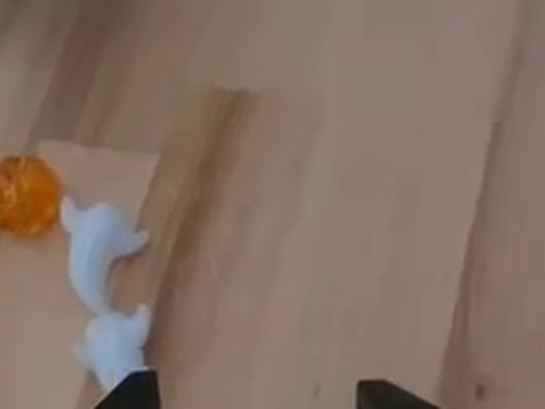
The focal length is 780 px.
Prompt: Depth estimate for pixel (x=53, y=151), please. Answer in millimetres.
Response: Roughly 241 mm from the viewpoint.

Prompt: Depth estimate for pixel (x=230, y=41), please. Answer in millimetres.
Response: Roughly 248 mm from the viewpoint.

Prompt: Depth estimate for pixel (x=498, y=156), please. Answer in millimetres.
Response: Roughly 215 mm from the viewpoint.

